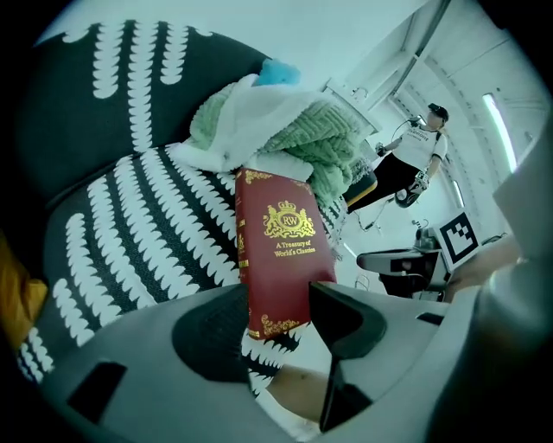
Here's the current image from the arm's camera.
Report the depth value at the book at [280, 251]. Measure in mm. 199
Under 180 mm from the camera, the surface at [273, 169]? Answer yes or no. No.
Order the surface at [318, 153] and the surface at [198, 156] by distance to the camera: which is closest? surface at [198, 156]
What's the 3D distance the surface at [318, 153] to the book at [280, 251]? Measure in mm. 264
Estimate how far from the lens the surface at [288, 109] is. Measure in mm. 222
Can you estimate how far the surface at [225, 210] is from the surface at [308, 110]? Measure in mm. 276
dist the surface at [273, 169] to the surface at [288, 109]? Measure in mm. 137
